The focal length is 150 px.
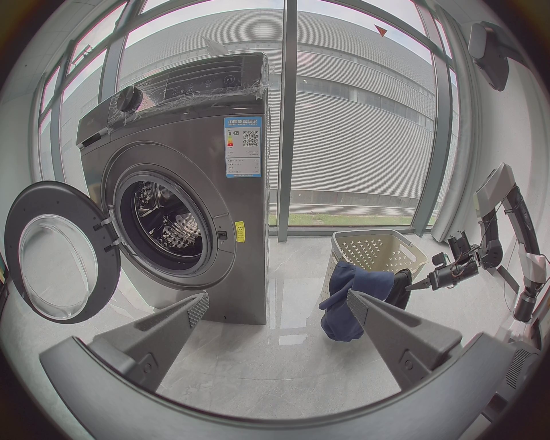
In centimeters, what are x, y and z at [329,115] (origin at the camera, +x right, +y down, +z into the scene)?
(38.2, -72.1, 86.7)

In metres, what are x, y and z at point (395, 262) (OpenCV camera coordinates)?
(0.587, 0.207, 0.584)

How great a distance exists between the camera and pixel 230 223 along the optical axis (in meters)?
0.323

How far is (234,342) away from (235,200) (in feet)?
1.865

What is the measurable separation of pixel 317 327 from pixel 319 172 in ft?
3.203

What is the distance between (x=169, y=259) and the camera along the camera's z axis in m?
0.448

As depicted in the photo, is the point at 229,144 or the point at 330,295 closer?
the point at 229,144

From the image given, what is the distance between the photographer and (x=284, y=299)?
0.683 meters

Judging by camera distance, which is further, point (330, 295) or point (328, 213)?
point (328, 213)

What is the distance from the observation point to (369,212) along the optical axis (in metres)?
1.235

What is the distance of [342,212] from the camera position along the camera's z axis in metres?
1.219

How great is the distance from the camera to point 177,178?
0.281 metres

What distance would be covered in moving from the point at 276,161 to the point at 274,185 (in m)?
0.169

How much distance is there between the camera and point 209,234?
34.0cm

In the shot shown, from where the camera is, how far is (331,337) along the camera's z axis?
0.467 metres

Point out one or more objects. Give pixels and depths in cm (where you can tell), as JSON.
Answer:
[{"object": "round door", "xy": [56, 252]}, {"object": "blue-and-white sticker", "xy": [243, 147], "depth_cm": 24.9}, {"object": "steel drum", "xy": [165, 220]}, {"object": "small yellow sticker", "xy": [239, 231], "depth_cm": 32.8}]

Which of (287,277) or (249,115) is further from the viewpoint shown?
(287,277)

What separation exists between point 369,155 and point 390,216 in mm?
686
